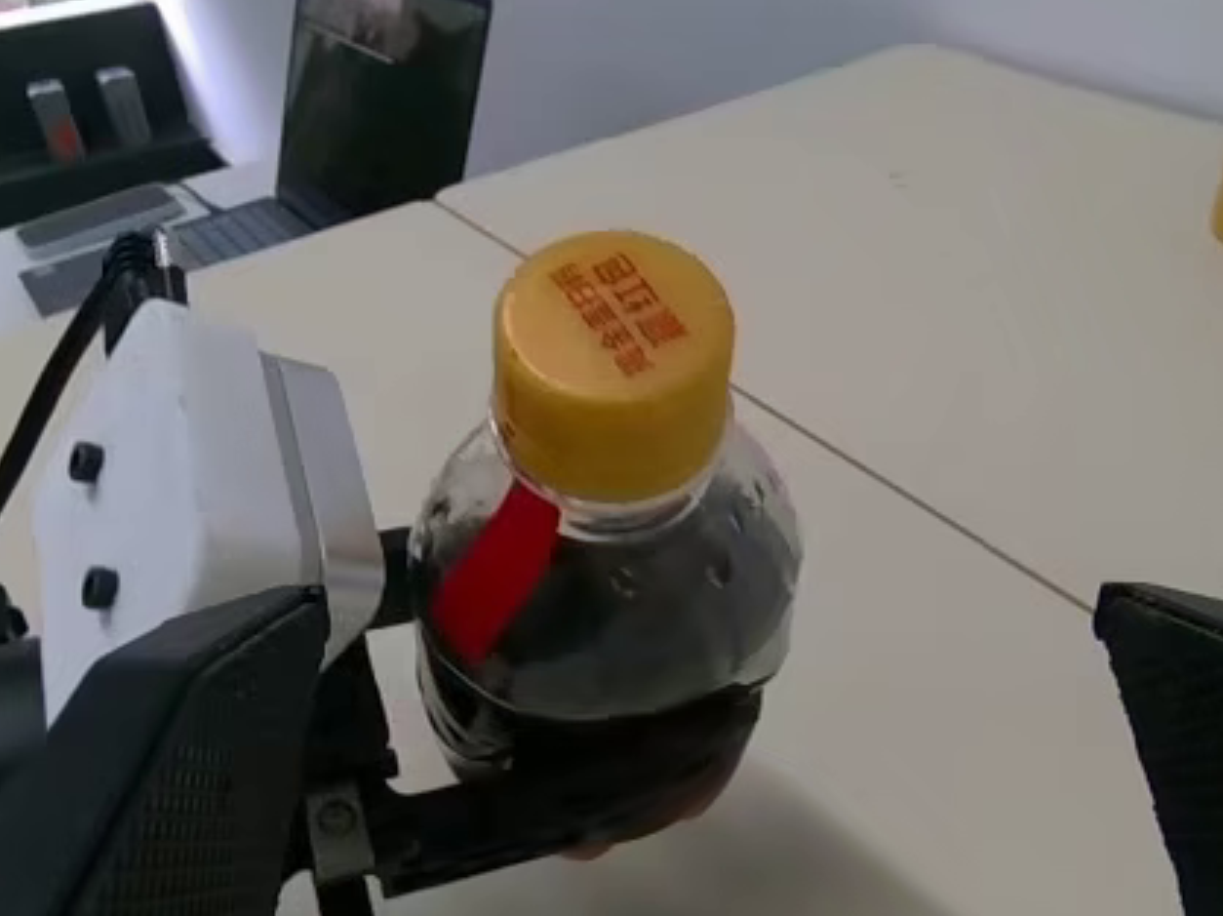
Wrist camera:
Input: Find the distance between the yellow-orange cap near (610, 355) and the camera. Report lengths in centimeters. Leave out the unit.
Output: 12.4
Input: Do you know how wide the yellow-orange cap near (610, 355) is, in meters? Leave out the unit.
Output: 0.026
